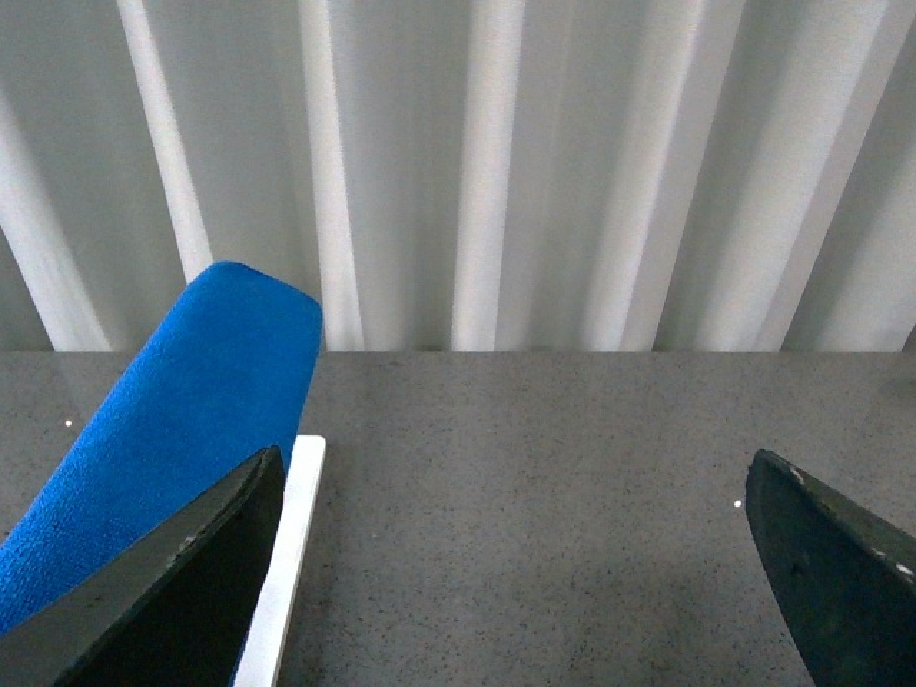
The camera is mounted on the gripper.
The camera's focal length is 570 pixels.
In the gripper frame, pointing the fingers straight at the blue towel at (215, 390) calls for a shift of 147 mm to the left and 110 mm down.
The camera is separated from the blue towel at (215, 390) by 323 mm.
